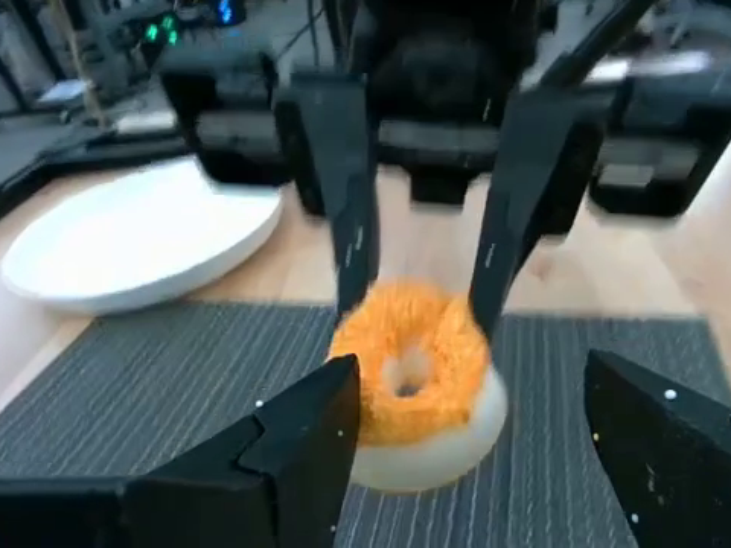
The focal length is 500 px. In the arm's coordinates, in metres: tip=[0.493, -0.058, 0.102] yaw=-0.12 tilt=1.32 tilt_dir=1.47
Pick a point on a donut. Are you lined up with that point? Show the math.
Donut: at (434, 390)
Going straight down, the gripper lands at: (468, 370)
Offset right in the picture ~ -0.008 m
Offset up in the picture ~ -0.002 m
Picture right, in the arm's axes = (cos(yaw), sin(yaw)) = (cos(-0.12), sin(-0.12)) = (0.993, -0.120)
Picture up, in the arm's axes = (-sin(yaw), cos(yaw)) = (0.120, 0.993)
Move = offset right * picture right + offset up * picture up = -0.008 * (0.993, -0.120) + (-0.002) * (0.120, 0.993) = (-0.008, -0.001) m
Goal = tip + move = (0.493, -0.058) + (-0.008, -0.001) = (0.485, -0.059) m
Length of the move = sqrt((-0.008)**2 + (-0.001)**2) = 0.008 m
Lined up (within 0.02 m)? 0.008 < 0.02, so yes
